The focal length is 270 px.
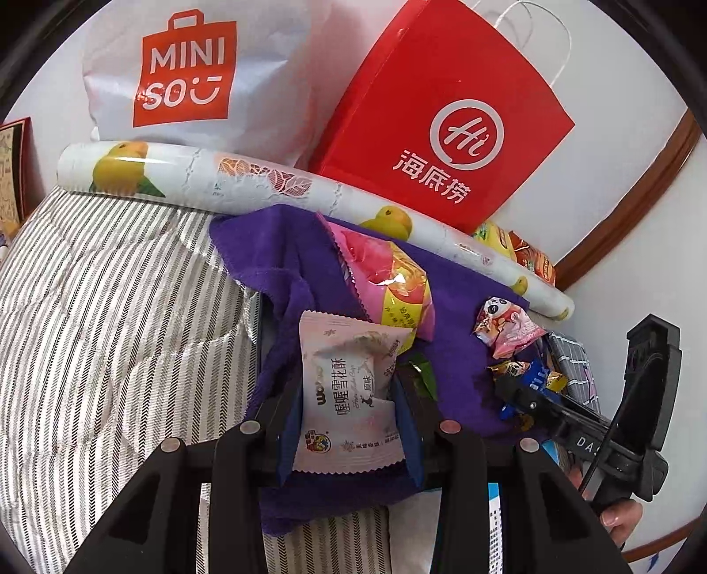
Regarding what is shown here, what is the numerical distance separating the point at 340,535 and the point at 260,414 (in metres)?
0.113

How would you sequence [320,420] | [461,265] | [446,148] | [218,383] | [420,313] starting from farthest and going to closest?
[461,265]
[446,148]
[420,313]
[218,383]
[320,420]

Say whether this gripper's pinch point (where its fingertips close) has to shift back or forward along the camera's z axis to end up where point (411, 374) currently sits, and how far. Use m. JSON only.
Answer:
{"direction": "back", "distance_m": 0.022}

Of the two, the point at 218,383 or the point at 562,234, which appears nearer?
the point at 218,383

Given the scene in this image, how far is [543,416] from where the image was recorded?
0.475ft

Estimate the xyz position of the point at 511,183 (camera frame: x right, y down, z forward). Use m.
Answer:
(0.201, -0.153, 0.267)

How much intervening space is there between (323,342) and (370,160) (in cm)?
21.6

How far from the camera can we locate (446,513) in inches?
1.77

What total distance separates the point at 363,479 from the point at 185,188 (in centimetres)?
23.5

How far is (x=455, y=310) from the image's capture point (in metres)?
0.294

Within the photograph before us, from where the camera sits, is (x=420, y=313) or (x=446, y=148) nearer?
(x=420, y=313)

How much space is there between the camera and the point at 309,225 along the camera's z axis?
212 millimetres

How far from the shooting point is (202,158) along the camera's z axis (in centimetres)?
16.7

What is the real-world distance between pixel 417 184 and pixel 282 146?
150 millimetres

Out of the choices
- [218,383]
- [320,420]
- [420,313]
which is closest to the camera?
[320,420]

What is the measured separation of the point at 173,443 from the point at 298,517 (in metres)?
0.075

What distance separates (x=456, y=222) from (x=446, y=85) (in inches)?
7.06

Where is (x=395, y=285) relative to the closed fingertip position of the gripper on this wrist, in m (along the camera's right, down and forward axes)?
(0.031, -0.049, 0.044)

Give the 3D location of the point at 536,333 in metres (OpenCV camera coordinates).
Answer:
(0.215, 0.031, 0.256)

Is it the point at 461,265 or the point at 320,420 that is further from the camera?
the point at 461,265

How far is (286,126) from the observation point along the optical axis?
0.660 ft

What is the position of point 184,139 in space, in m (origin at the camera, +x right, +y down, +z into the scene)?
(-0.135, -0.138, 0.161)

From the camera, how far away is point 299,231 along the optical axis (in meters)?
0.206

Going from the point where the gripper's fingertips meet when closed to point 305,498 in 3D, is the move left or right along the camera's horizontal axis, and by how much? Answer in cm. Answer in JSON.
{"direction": "left", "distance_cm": 1.9}

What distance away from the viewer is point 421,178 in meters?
0.266

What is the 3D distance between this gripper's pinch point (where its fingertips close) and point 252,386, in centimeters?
6.6

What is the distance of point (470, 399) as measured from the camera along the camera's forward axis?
0.754 feet
